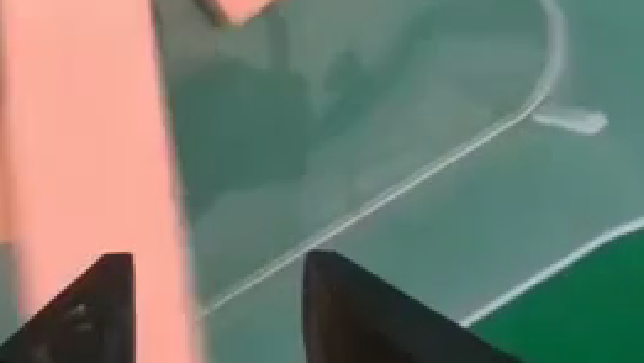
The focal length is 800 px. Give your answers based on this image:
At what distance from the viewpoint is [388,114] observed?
21.2cm

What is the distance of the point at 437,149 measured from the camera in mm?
218

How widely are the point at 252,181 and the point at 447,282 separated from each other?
61 millimetres

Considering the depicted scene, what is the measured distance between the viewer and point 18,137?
145 mm

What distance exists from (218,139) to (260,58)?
0.02 metres

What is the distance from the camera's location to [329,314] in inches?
3.65

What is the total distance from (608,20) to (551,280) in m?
0.07

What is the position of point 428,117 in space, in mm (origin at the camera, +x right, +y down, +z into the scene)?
(26, -17, 215)

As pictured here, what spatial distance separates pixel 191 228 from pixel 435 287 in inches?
2.68

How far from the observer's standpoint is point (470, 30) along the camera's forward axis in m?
0.21

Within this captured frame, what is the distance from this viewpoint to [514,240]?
0.23 meters

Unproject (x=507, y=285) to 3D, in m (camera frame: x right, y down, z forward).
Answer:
(0.048, 0.028, 0.232)

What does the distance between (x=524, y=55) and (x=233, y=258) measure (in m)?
0.09

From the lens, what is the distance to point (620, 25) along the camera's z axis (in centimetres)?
22.7

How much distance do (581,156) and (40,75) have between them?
147 mm

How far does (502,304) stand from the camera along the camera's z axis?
0.23 m

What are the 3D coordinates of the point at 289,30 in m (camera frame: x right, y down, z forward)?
(-0.009, -0.037, 0.200)

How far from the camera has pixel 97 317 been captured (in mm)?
79
